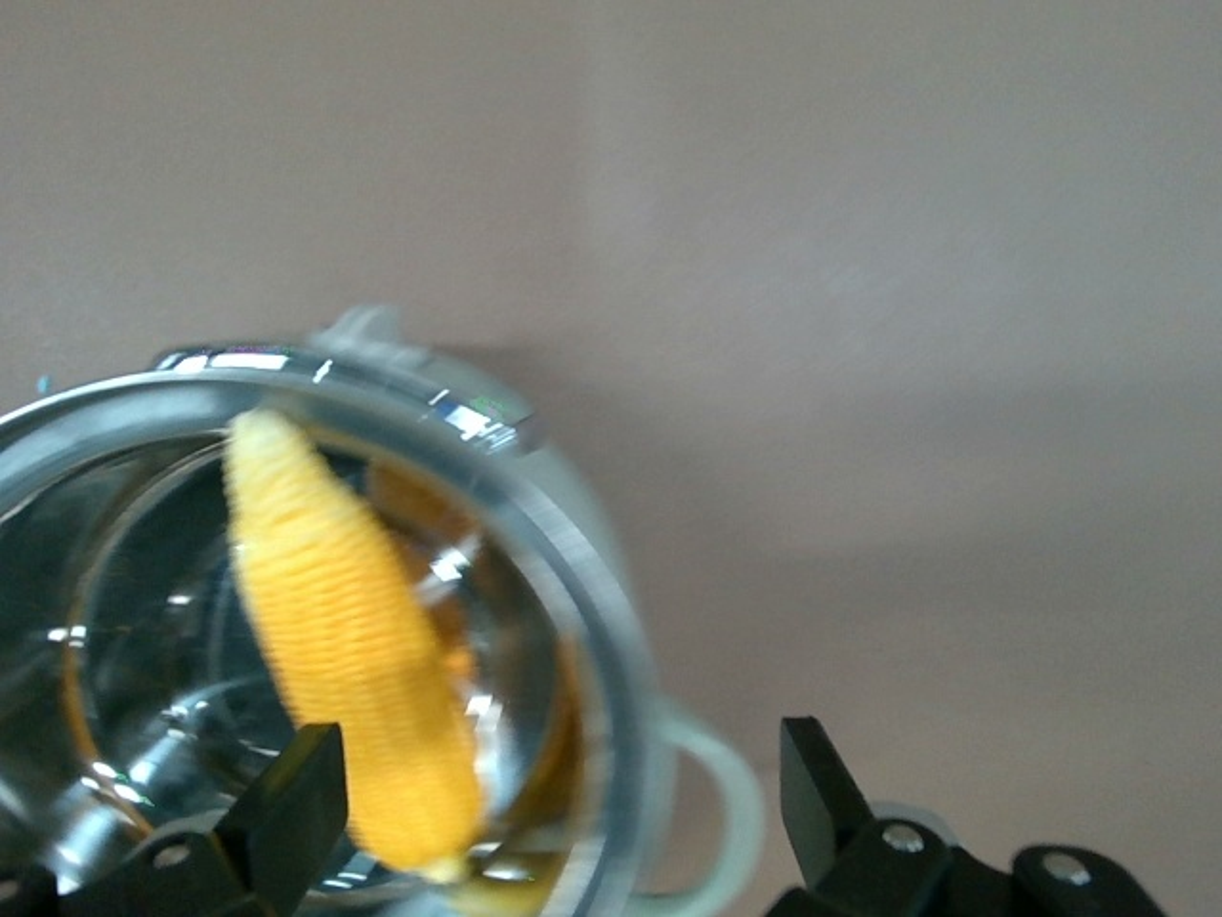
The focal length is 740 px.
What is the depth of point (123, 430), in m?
0.209
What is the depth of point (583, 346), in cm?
32.7
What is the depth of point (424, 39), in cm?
30.5
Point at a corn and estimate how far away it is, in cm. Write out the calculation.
Pixel: (350, 648)
Edges: (246, 415), (449, 869)
Span in pixels = √((449 - 246)² + (869 - 415)²) = 497 px
True span ≈ 14.7 cm
Depth = focal length × true span / span in pixels = 740 × 14.7 / 497 = 21.9 cm
